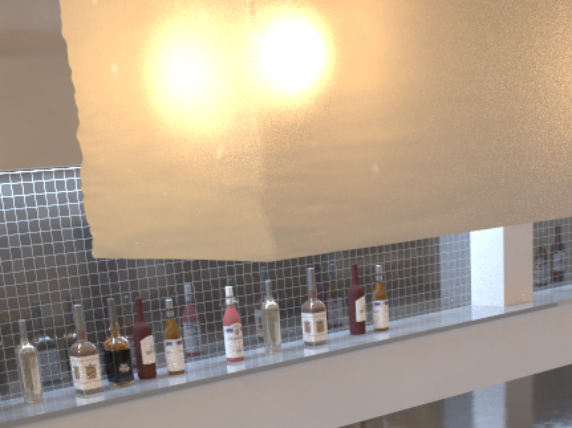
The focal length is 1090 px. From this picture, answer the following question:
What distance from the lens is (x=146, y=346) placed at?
252 centimetres

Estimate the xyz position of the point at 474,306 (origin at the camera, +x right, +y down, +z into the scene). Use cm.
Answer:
(56, 28, 332)

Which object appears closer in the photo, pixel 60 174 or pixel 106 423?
pixel 106 423

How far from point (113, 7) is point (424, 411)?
1.00 metres

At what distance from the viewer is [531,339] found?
10.6ft

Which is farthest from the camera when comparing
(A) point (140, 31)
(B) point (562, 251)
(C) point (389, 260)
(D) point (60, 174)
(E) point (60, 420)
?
(B) point (562, 251)

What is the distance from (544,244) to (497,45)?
2006 mm

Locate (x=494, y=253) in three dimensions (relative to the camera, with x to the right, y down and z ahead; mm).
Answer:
(605, 122, 3297)

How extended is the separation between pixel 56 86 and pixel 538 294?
1732 millimetres

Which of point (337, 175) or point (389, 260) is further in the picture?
point (389, 260)

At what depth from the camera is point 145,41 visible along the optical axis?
61.9 inches

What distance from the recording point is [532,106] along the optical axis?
68.2 inches

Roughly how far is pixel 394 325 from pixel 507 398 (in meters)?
0.83

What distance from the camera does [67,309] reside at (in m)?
2.51

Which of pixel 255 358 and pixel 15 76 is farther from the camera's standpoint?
pixel 255 358

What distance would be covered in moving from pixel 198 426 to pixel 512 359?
43.7 inches

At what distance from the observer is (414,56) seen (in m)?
1.57

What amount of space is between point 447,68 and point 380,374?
4.47 feet

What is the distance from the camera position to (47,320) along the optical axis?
248cm

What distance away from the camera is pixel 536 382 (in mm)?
2396

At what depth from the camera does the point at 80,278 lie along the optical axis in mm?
2534

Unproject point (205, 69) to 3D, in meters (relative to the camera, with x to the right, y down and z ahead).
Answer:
(-0.10, -0.17, 1.48)

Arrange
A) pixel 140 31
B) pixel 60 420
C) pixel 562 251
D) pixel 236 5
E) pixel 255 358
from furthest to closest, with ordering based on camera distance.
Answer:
pixel 562 251, pixel 255 358, pixel 60 420, pixel 140 31, pixel 236 5
